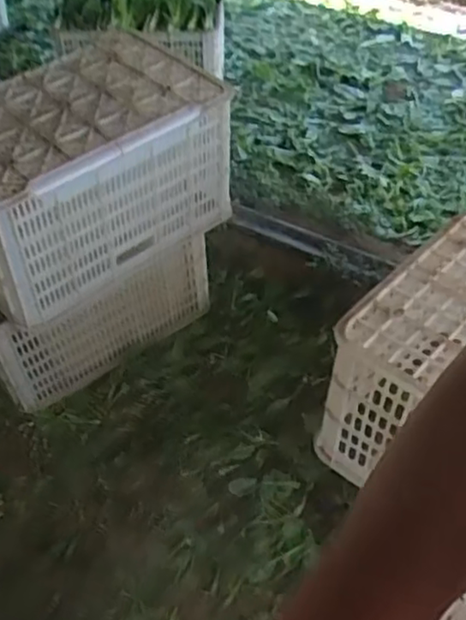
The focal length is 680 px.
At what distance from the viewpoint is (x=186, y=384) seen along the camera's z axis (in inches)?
65.60

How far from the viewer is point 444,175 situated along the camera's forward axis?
7.726ft

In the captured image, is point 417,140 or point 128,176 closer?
point 128,176

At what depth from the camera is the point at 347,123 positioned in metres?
2.558

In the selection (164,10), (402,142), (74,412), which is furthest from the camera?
(402,142)

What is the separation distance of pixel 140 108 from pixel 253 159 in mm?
950

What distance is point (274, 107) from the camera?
2589 millimetres

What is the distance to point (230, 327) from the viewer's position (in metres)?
1.837

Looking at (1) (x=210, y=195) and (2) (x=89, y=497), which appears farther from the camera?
(1) (x=210, y=195)

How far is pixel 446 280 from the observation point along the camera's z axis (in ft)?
3.505

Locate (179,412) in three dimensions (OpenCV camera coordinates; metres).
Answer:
(-0.126, 0.242, 1.592)

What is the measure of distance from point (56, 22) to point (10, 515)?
66.03 inches

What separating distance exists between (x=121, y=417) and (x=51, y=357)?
243 millimetres

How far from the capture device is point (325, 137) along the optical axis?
2.481m

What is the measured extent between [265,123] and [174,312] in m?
1.018

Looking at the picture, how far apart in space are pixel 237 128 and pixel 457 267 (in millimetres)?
1473

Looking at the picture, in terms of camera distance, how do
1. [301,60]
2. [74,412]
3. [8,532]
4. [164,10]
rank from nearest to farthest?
[8,532]
[74,412]
[164,10]
[301,60]

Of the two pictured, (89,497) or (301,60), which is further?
(301,60)

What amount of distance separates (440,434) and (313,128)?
7.538ft

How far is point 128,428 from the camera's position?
1.511 metres

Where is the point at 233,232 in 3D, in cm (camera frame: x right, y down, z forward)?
(0.0, -21.3, 190.2)

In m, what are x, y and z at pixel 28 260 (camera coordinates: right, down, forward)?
(-0.383, -0.093, 1.268)

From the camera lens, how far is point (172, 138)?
1360mm
